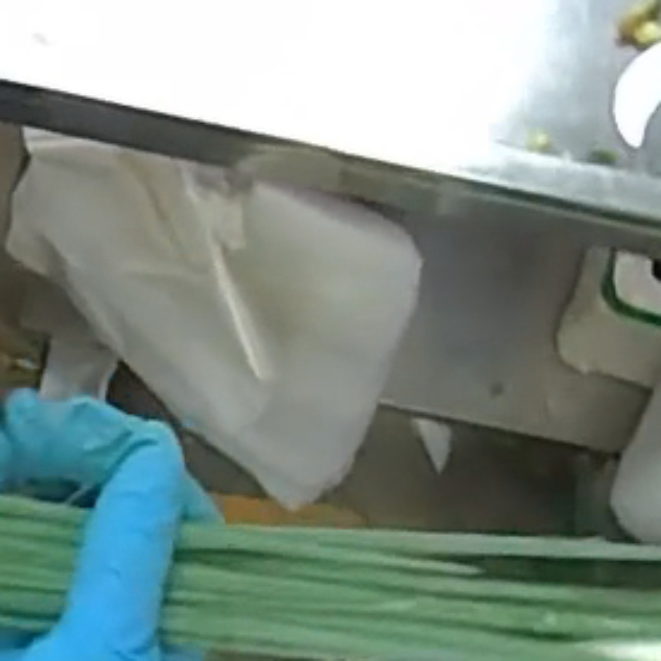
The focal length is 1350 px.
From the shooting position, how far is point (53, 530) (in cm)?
37.6

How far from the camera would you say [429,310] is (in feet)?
3.926

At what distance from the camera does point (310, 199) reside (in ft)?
2.562

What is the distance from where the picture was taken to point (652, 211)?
1.982ft

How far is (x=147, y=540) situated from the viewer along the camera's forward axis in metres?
0.353

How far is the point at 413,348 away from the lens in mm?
1214

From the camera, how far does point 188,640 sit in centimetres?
36.6

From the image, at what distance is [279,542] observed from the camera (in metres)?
0.372
